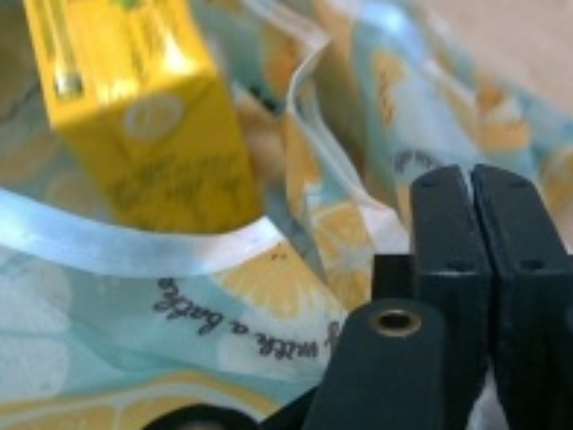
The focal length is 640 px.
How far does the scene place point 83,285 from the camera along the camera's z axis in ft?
0.571

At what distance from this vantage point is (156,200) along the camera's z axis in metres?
0.194

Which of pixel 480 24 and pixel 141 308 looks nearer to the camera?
pixel 141 308

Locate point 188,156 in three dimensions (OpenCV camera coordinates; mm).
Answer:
(-26, -16, 183)

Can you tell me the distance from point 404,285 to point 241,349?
0.082m

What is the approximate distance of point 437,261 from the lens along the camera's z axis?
8.0 centimetres

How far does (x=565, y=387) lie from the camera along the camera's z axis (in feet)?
0.225

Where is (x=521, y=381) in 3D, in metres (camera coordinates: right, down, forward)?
(0.029, 0.021, 0.076)

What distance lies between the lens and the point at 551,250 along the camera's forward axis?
0.079 meters

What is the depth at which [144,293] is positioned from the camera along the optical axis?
16.9cm

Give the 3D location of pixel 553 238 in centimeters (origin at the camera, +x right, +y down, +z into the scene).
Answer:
(3.6, 0.3, 8.1)

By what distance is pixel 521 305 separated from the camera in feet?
0.246

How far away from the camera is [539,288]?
0.244ft

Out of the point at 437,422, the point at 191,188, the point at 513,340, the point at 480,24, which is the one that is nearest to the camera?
the point at 437,422

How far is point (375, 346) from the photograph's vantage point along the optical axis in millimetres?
67

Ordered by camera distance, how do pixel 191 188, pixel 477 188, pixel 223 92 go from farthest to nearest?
pixel 191 188, pixel 223 92, pixel 477 188

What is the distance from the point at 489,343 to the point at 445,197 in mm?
27

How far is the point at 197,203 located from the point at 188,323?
47 mm

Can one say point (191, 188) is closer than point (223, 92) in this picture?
No

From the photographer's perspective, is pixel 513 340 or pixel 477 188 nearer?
pixel 513 340

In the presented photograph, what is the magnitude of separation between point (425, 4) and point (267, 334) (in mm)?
216

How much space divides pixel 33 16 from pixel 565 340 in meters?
0.158

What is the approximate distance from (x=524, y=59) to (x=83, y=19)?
0.663 feet
